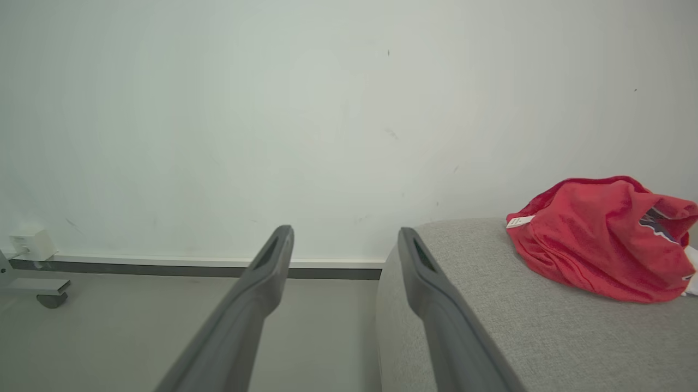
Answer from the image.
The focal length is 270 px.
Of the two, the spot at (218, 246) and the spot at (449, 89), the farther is the spot at (218, 246).
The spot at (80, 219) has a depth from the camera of 0.73 m.
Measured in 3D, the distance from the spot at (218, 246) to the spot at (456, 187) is 0.68 m.
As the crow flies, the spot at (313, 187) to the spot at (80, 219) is 0.69 m.
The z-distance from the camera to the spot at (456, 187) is 0.67 m.
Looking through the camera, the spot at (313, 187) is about 0.68 m away.
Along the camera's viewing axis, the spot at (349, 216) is 0.72 m out.
